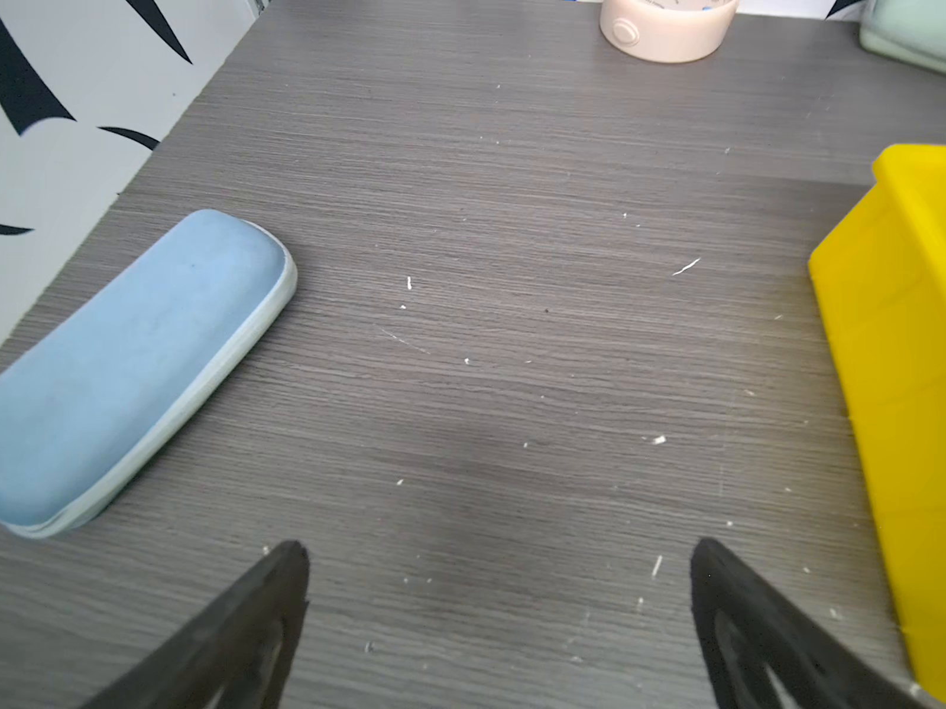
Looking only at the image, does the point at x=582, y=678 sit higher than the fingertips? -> No.
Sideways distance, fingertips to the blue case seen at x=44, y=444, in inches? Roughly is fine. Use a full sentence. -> I need to move sideways to line up with the blue case, and the move is 8 inches left.
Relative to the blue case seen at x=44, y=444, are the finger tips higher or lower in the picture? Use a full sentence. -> The finger tips are lower in the picture.
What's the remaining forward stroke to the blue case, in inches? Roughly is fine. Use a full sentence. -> Looking down the gripper's axis, the fingertips are behind the blue case by 3 inches.
